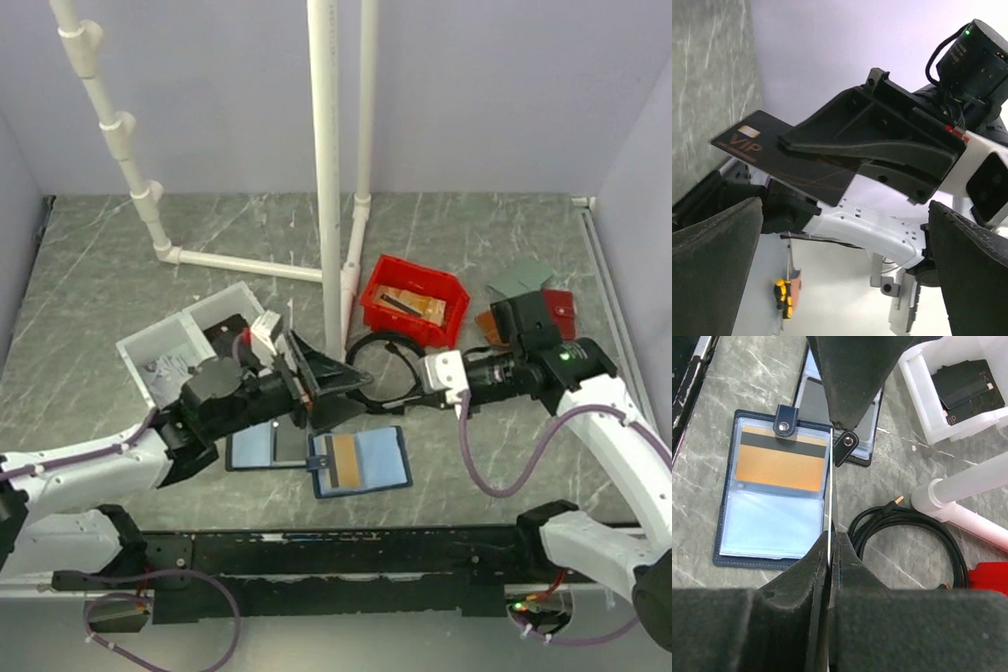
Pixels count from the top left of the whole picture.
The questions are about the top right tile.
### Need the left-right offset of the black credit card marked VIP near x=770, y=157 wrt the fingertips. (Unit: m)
0.048m to the left to line up with the black credit card marked VIP near x=770, y=157.

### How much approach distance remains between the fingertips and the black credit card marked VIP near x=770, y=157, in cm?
The black credit card marked VIP near x=770, y=157 is 4.4cm ahead.

